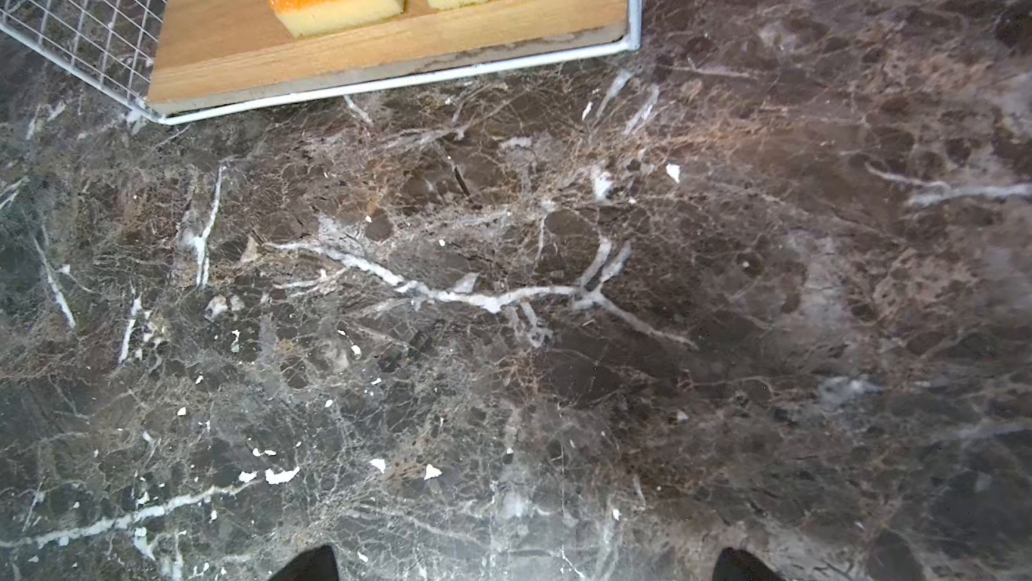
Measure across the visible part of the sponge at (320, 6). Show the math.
Physical span ≈ 6.8 cm
Opposite edges: (271, 6), (404, 6)
Span in the image = 404 - 271 = 133 px
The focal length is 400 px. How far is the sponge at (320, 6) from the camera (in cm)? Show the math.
Distance = focal length × physical span / span in the image = 400 × 6.8 / 133 = 20.5 cm
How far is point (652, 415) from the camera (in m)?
0.163
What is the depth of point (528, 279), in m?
0.185
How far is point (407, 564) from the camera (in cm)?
18.3
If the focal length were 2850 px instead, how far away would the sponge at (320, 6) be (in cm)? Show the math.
Distance = focal length × physical span / span in the image = 2850 × 6.8 / 133 = 145.7 cm
